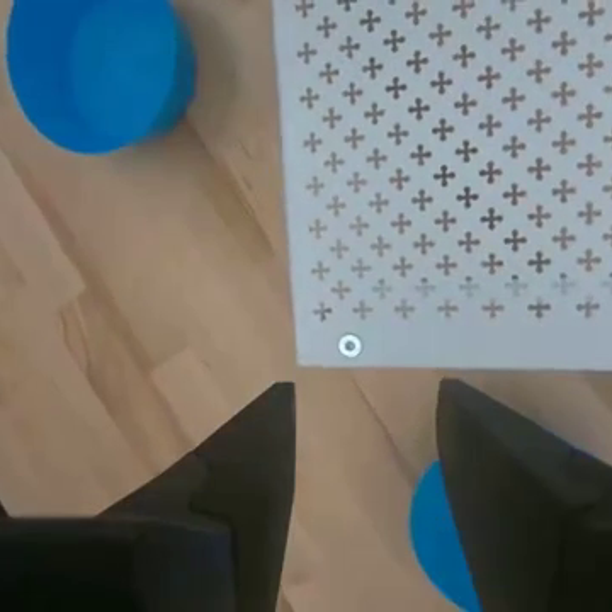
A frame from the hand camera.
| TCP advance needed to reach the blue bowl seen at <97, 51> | 30.7 cm |
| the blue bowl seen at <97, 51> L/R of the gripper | left |
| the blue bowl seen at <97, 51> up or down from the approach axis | up |
